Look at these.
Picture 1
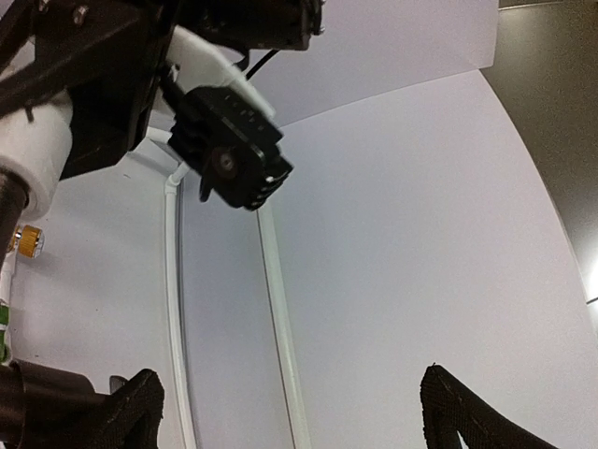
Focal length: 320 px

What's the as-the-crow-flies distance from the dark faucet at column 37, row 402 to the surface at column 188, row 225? 33.9 inches
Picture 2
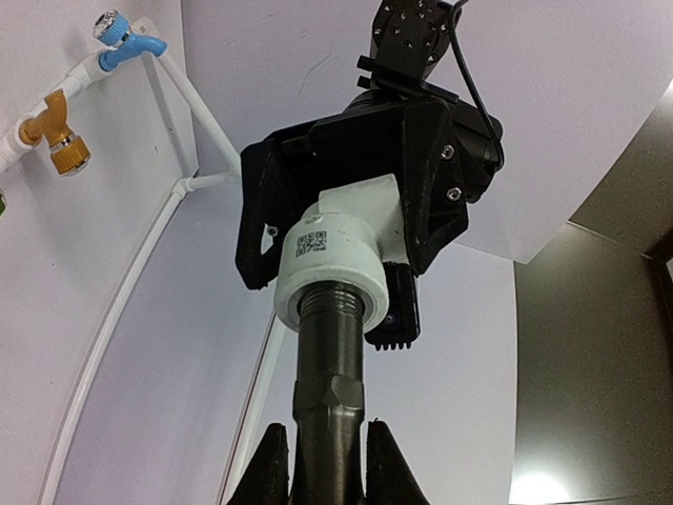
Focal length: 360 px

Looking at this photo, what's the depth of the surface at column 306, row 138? 7.1 inches
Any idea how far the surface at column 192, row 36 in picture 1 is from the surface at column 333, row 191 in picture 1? 25.9 inches
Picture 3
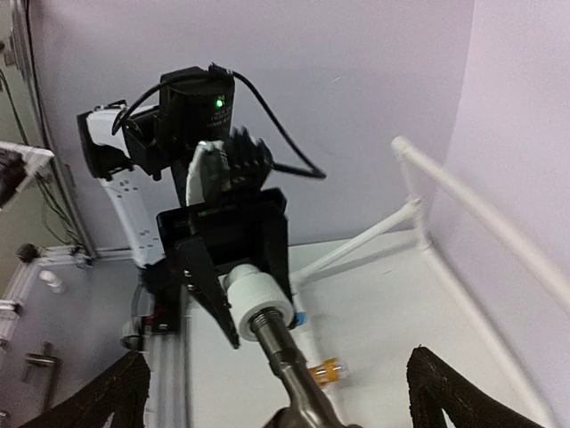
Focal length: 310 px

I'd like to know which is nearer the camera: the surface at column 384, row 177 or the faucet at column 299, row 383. The faucet at column 299, row 383
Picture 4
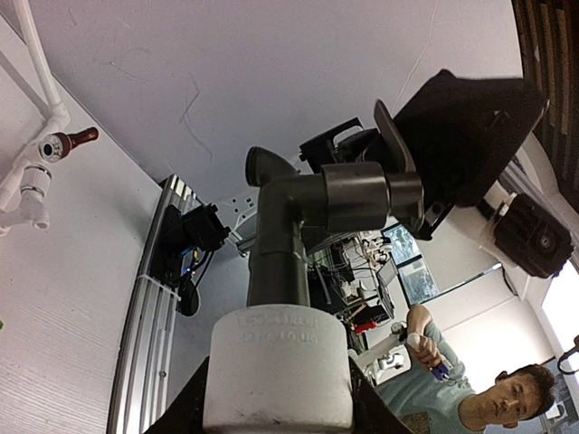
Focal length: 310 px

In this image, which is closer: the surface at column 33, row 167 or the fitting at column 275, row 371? The fitting at column 275, row 371
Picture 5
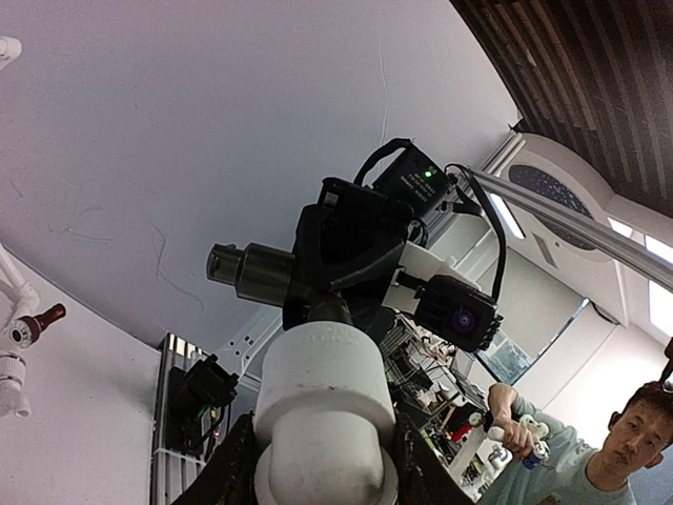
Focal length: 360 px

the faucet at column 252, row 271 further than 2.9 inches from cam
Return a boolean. True
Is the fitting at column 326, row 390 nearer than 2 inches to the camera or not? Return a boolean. False
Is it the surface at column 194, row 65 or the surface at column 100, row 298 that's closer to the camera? The surface at column 194, row 65
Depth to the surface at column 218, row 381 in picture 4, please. 2.5 inches
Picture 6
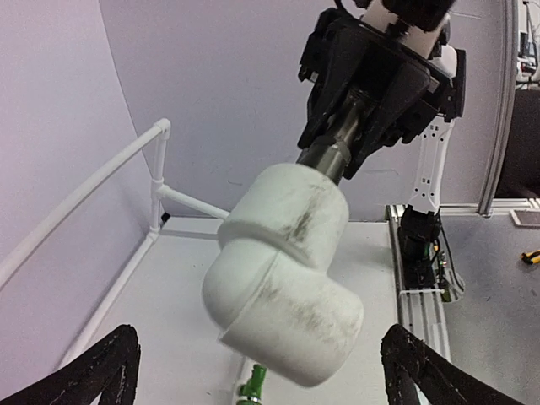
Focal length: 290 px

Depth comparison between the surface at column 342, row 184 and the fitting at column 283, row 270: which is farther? The surface at column 342, row 184
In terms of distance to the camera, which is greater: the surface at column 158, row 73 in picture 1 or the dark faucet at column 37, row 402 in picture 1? The surface at column 158, row 73 in picture 1
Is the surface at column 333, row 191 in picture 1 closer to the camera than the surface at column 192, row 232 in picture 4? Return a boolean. False
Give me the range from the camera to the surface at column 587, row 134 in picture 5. 76.0 inches
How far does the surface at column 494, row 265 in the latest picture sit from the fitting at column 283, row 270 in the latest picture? 28.7 inches
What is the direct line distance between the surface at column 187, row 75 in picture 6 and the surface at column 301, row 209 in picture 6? 29.1 inches
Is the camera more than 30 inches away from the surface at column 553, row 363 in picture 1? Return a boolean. False
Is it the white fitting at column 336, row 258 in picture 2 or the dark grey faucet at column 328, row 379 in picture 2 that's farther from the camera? The white fitting
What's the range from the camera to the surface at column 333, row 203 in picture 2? 5.3 inches
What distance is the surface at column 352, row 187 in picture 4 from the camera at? 4.7 inches
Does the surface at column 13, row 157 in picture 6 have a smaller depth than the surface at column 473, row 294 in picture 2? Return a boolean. True
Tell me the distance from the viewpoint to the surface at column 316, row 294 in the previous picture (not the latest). 6.5 inches
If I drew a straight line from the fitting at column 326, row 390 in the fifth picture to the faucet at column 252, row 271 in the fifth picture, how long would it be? 4.0 inches
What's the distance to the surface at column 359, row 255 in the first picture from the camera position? 27.2 inches
